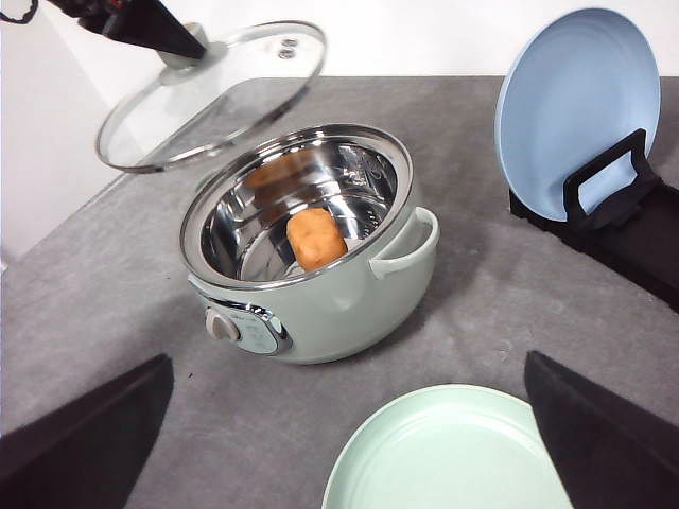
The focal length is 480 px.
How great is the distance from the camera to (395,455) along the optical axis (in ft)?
1.290

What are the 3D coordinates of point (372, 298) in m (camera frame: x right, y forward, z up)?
(0.021, 0.412, -0.039)

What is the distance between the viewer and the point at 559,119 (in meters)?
0.489

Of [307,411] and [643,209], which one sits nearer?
[307,411]

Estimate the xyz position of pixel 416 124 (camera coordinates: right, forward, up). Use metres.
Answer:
(0.105, 0.743, 0.199)

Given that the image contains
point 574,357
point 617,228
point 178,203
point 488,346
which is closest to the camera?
point 574,357

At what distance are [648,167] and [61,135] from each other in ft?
4.902

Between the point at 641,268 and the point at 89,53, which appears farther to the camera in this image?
the point at 89,53

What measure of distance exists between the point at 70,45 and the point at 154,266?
1045mm

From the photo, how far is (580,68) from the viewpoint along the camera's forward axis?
47.8 cm

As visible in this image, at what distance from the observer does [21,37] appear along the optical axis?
126.3 cm

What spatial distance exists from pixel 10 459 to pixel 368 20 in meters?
0.880

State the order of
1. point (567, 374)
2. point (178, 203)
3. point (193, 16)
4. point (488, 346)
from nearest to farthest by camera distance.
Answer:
point (567, 374) < point (488, 346) < point (178, 203) < point (193, 16)

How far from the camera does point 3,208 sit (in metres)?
1.346

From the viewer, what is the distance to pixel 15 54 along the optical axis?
1.264m

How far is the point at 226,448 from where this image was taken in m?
0.451

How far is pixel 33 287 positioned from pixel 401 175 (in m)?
0.615

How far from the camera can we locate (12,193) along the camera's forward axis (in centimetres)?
135.2

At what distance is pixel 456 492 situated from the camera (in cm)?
36.4

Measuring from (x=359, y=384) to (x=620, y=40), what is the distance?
420 millimetres

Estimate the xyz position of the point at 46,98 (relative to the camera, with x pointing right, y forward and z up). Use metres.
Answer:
(-0.850, 1.353, 0.436)

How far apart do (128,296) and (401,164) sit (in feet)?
1.393

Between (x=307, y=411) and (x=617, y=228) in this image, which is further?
(x=617, y=228)
